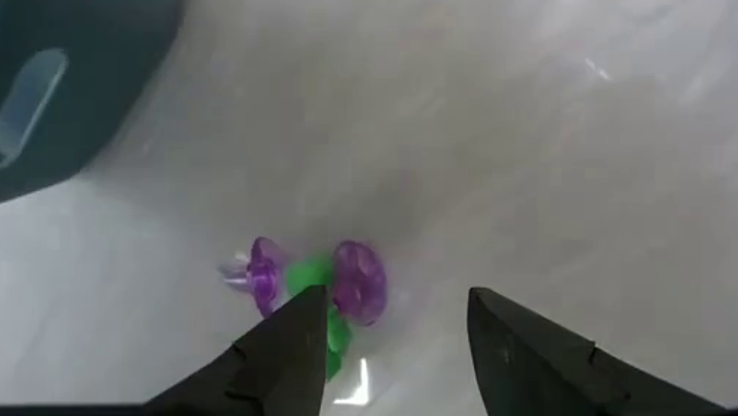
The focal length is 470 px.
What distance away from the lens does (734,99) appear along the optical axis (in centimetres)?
10.5

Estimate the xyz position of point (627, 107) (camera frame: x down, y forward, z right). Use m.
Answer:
(-0.023, 0.110, 0.059)

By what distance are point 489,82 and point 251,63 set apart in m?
0.063

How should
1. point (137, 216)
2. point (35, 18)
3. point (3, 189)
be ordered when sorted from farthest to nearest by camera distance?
point (137, 216)
point (3, 189)
point (35, 18)

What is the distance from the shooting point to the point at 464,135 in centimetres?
12.0

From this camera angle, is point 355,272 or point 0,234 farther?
point 0,234

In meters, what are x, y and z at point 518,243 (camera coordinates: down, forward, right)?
(0.009, 0.121, 0.038)

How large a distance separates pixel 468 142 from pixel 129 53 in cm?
8.8

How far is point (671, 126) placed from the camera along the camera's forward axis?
0.109 meters

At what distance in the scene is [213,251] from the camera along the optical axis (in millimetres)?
142

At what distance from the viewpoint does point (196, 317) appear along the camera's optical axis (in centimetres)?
14.8

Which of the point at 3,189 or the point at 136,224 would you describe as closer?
the point at 3,189

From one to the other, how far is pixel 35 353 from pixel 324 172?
0.435 ft

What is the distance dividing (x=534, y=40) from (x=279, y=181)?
74 millimetres

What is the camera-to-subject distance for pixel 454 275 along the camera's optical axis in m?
0.126

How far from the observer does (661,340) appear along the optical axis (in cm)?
11.7

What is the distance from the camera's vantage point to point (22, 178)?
0.376 ft

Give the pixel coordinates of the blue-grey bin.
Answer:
[16, 76]

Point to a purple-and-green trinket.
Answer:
(314, 278)
